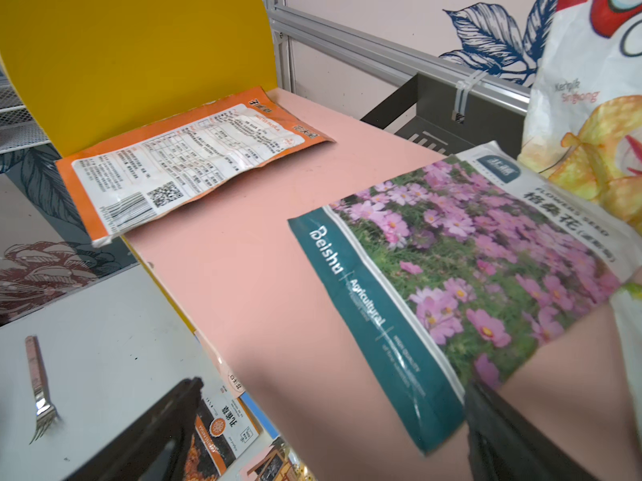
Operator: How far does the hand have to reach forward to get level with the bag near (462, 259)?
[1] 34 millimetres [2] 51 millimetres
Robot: 2
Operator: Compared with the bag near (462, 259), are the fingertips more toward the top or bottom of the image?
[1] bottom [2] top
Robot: 1
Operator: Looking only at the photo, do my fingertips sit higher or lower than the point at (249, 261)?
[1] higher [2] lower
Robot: 2
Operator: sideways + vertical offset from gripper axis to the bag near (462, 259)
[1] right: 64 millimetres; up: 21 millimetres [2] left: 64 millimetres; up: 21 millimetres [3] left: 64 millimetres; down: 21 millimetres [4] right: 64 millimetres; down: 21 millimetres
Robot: 1
